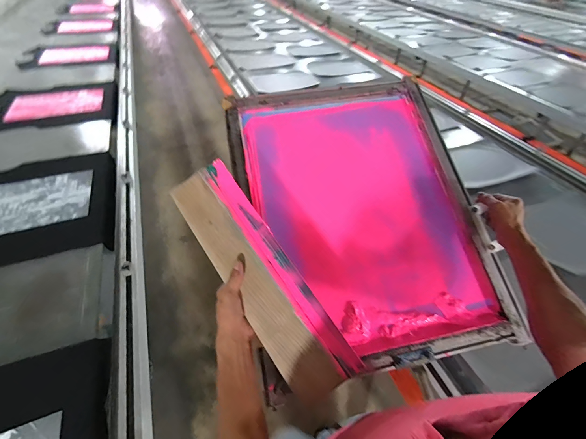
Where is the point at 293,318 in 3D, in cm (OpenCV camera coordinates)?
(0.0, 16.7, 47.7)

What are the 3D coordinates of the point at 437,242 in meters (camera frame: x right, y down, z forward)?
(0.333, 0.054, 0.649)

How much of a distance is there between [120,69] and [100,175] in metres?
1.237

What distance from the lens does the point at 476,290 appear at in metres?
0.607

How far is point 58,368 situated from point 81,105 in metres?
1.535

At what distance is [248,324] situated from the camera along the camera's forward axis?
0.483m

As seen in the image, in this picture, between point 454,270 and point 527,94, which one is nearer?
point 454,270

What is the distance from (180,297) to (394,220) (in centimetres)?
133.7

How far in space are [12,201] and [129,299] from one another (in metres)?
0.716

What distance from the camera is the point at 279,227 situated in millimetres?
659

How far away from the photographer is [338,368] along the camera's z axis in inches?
17.72

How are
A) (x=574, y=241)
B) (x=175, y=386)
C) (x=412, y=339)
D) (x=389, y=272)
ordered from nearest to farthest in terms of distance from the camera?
(x=412, y=339) < (x=389, y=272) < (x=574, y=241) < (x=175, y=386)

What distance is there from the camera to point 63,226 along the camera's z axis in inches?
40.97

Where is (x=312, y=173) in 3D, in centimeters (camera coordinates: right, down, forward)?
(5.0, -11.7, 72.1)

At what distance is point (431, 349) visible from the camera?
549 mm

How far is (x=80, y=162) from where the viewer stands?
1.246 meters

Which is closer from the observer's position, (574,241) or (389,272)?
(389,272)

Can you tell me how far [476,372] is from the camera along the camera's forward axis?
0.696 m

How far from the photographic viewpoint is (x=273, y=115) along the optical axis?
2.472 feet

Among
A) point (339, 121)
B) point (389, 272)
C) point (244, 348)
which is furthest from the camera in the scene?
point (339, 121)

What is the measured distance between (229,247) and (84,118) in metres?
1.546

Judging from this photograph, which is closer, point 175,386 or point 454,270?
point 454,270

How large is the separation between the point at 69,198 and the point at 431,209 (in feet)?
4.209
